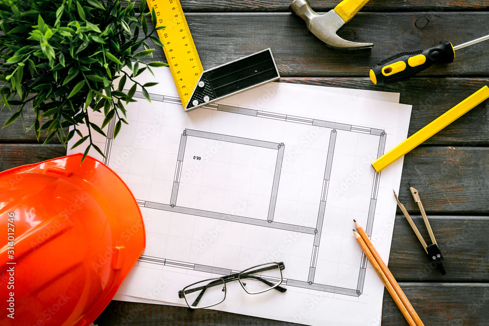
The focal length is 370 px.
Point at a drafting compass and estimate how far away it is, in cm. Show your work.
Location: (433, 245)
Endpoints: (409, 187), (443, 274)
Span in pixels = √((443 - 409)² + (274 - 187)²) = 93 px
True span ≈ 12.2 cm
Depth = focal length · true span / span in pixels = 370 · 12.2 / 93 = 48.5 cm
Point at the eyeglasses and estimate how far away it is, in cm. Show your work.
Location: (246, 279)
Endpoints: (180, 298), (284, 269)
Span in pixels = √((284 - 180)² + (298 - 269)²) = 108 px
True span ≈ 14.1 cm
Depth = focal length · true span / span in pixels = 370 · 14.1 / 108 = 48.3 cm
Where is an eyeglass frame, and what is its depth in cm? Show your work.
Location: (232, 279)
Endpoints: (178, 296), (281, 274)
Span in pixels = √((281 - 178)² + (296 - 274)²) = 105 px
True span ≈ 13.7 cm
Depth = focal length · true span / span in pixels = 370 · 13.7 / 105 = 48.3 cm
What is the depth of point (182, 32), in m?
0.487
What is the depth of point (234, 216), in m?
0.492
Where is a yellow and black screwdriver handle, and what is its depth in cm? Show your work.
Location: (411, 63)
Endpoints: (370, 77), (452, 49)
Span in pixels = √((452 - 370)² + (77 - 49)²) = 87 px
True span ≈ 10.9 cm
Depth = focal length · true span / span in pixels = 370 · 10.9 / 87 = 46.4 cm
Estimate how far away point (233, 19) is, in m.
0.493
